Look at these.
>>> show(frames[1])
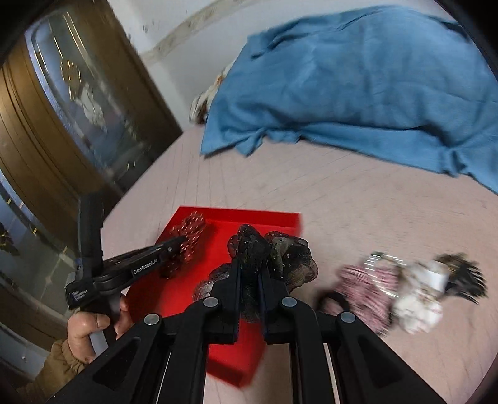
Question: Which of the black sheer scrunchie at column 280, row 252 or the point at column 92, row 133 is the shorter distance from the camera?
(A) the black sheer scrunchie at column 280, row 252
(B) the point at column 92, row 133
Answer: A

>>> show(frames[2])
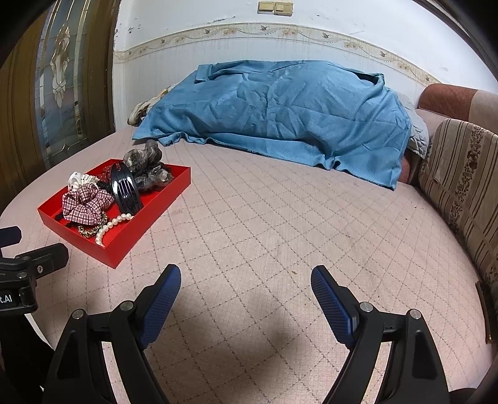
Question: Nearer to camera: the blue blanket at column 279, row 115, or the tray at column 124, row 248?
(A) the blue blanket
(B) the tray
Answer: B

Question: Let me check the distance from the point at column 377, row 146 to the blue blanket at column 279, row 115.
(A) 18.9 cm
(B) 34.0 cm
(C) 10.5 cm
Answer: B

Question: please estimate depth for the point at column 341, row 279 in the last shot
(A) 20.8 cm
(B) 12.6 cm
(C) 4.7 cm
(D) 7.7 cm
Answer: A

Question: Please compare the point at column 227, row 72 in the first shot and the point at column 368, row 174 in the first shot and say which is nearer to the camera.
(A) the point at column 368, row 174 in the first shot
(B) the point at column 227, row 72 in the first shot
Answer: A

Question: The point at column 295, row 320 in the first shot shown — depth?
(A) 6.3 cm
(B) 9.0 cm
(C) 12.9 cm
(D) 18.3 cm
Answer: A

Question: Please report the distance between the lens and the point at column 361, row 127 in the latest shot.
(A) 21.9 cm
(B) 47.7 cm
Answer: B

